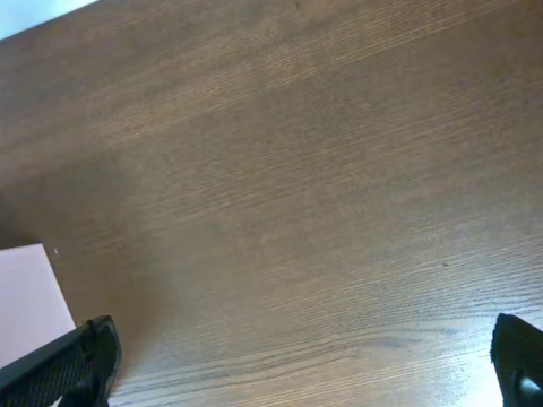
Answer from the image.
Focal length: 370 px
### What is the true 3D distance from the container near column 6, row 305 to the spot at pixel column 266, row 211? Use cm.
Around 24.6 centimeters

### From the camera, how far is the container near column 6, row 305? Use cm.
Around 34.1 centimeters

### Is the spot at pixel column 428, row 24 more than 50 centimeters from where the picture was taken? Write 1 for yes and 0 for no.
0

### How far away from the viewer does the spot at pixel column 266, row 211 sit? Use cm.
Around 36.3 centimeters

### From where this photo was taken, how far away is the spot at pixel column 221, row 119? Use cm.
Around 36.9 centimeters

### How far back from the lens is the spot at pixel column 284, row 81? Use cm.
Around 35.6 centimeters

